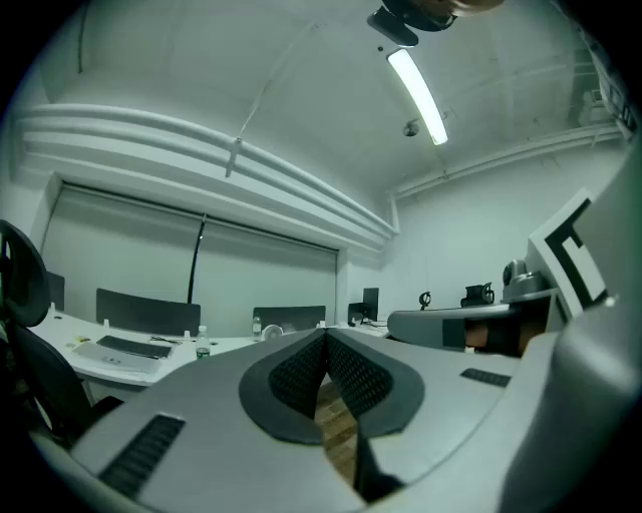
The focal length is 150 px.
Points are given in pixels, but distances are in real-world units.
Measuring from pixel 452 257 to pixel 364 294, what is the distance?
57.08 inches

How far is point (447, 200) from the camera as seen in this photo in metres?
2.01

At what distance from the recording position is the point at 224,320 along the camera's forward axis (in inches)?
45.85

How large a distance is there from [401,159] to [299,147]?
64.69 inches

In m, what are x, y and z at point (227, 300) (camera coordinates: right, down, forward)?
(-0.880, 0.420, 1.220)

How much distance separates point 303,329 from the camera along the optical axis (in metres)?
1.39

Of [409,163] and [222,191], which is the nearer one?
[222,191]

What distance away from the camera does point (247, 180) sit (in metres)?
1.22

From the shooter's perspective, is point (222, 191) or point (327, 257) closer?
point (222, 191)

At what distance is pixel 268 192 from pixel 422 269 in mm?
2405

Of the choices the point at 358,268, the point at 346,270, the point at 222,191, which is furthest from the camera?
the point at 358,268

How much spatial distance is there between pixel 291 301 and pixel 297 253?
1.841 feet

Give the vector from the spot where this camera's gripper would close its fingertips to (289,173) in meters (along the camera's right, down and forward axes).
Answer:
(-0.264, -0.659, 0.935)

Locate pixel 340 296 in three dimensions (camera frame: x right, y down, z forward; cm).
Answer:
(23.2, 57.2, 201.8)

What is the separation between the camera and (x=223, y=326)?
114.4 centimetres

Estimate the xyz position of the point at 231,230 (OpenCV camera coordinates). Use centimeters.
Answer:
(-91.1, -23.1, 135.4)

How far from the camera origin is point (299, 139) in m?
1.86

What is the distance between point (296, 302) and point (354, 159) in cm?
231.0

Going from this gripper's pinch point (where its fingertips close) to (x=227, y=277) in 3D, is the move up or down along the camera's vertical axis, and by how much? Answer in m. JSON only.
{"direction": "down", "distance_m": 0.158}

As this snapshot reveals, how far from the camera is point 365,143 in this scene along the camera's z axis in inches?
75.58

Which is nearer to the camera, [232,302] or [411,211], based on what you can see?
[232,302]

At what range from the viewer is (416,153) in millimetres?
1939

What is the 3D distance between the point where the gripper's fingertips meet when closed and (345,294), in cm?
194.2

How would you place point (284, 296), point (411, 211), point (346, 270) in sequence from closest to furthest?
point (284, 296) < point (346, 270) < point (411, 211)

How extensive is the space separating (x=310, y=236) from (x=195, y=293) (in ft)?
4.26

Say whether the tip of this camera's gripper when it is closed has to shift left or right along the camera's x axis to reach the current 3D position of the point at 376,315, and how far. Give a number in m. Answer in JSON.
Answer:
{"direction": "right", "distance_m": 0.534}

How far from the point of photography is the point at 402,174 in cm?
239.0
